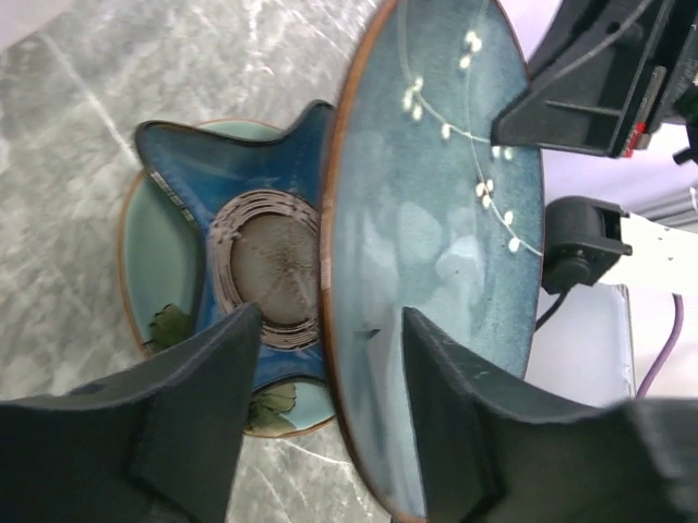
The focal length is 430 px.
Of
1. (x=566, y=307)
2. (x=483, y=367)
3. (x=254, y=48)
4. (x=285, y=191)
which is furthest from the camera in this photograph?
(x=566, y=307)

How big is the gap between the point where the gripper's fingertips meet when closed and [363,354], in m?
0.03

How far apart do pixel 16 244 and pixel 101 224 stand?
0.140ft

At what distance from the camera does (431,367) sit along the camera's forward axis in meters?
0.10

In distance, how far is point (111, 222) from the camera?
9.97 inches

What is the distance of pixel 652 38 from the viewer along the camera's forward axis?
21.6 cm

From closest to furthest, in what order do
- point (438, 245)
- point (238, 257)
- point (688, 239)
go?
point (438, 245) < point (238, 257) < point (688, 239)

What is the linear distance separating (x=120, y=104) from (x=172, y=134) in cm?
9.7

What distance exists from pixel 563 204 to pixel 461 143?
0.949 feet

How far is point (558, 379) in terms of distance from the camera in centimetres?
62.4

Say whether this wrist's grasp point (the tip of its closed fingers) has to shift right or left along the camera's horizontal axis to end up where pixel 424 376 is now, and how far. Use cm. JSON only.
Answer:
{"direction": "right", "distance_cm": 2.5}

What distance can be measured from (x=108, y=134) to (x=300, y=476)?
0.26m

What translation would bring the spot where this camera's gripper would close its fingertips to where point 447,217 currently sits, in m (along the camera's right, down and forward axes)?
(0.052, -0.039, 0.046)

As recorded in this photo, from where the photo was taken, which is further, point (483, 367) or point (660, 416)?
point (483, 367)

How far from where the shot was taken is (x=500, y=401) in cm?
7.0

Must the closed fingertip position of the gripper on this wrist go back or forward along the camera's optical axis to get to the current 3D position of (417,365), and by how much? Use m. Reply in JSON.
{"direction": "back", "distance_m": 0.033}

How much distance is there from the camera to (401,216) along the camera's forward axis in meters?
0.16

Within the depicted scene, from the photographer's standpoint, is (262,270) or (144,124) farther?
(262,270)

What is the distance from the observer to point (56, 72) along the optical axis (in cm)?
25.3

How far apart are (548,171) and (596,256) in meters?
0.39

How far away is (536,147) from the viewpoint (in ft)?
0.78

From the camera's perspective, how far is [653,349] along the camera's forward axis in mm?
883

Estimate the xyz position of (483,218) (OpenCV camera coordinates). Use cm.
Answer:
(7.3, -2.4, 22.7)

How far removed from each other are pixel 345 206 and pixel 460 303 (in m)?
0.11

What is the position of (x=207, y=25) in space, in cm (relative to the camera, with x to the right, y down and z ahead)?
(-11.2, -19.1, 33.8)

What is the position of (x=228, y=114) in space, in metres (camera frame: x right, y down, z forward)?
(-0.092, -0.116, 0.330)

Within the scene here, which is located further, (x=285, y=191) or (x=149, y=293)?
(x=285, y=191)
